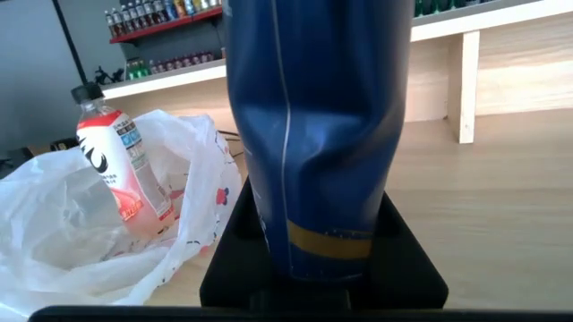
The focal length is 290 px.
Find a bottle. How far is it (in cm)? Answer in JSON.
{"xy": [108, 134], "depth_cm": 33.4}
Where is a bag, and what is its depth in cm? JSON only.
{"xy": [78, 259], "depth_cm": 37.4}
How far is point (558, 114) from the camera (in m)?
0.433
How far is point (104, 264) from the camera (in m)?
0.324
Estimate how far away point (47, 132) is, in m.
0.644
